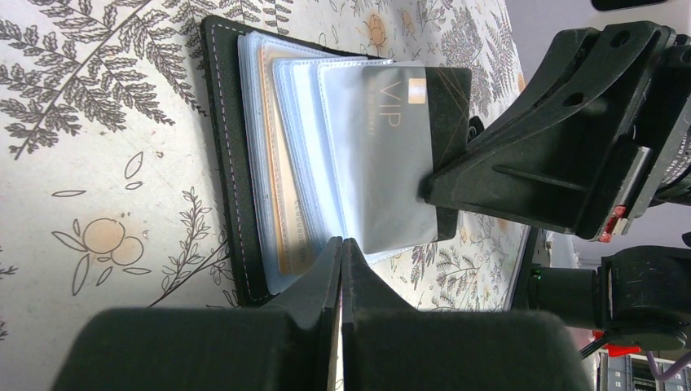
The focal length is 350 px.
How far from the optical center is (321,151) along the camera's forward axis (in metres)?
0.141

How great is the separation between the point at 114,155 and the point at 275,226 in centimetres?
5.5

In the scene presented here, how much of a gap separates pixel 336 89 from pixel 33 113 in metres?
0.096

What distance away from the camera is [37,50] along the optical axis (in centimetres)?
8.9

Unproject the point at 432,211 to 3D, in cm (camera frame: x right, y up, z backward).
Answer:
(4.2, -0.6, -17.2)

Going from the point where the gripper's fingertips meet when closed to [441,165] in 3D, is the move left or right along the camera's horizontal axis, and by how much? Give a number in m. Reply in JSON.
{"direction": "right", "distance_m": 0.048}

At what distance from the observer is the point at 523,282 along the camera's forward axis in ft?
1.239

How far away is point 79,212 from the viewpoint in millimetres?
92

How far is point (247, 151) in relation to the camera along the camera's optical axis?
127mm

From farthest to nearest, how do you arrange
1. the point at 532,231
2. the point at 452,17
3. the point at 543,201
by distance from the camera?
1. the point at 532,231
2. the point at 452,17
3. the point at 543,201

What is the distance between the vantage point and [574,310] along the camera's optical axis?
349 mm

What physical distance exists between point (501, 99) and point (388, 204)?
12.07 inches

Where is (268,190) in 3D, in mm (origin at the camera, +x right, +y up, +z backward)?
(-29, 3, -129)

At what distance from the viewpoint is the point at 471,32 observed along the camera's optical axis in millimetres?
339

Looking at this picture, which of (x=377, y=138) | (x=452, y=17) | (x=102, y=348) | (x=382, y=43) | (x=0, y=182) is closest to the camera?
(x=102, y=348)

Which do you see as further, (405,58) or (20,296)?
(405,58)

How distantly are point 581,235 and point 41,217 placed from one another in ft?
0.692

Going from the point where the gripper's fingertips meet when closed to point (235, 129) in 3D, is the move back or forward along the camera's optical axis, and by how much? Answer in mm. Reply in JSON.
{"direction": "back", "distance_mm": 26}

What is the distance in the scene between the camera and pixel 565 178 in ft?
0.574

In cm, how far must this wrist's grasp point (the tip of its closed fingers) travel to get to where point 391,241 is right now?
2.5

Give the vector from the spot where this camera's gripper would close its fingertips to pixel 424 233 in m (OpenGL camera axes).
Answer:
(0.039, 0.002, -0.021)

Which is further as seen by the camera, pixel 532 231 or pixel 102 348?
pixel 532 231

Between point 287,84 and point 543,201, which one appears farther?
point 543,201

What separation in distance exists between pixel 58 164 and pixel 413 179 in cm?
13.0

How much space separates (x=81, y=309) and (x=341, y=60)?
0.398 ft

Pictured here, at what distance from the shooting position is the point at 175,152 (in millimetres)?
113

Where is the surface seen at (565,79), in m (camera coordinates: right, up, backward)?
(0.110, 0.060, -0.175)
